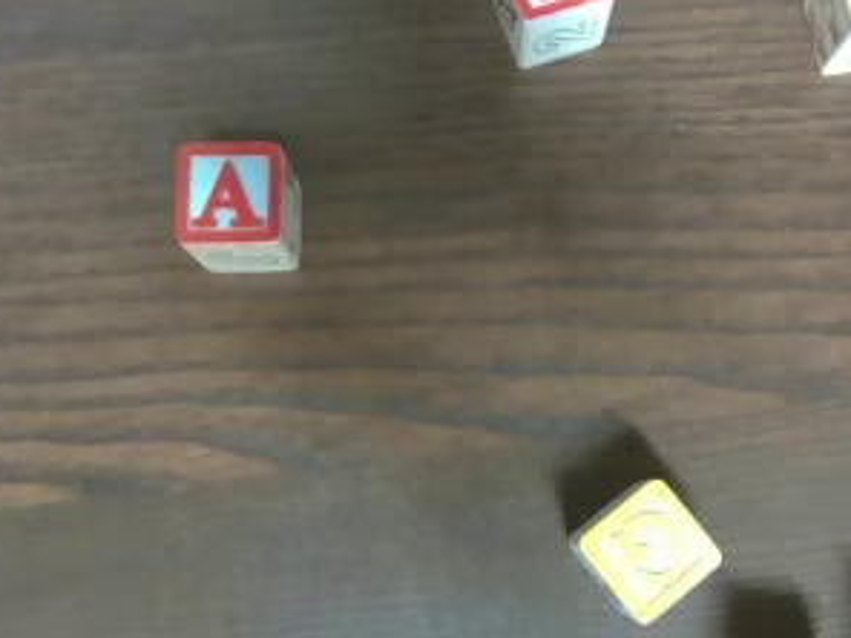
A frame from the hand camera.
> Should the yellow-faced cube located at <645, 550> be moved right or left so that it lands in the horizontal middle of the photo?
Left.
> Is the yellow-faced cube located at <645, 550> too wide to fit between gripper fingers that open to 5 cm? (yes/no)
No.
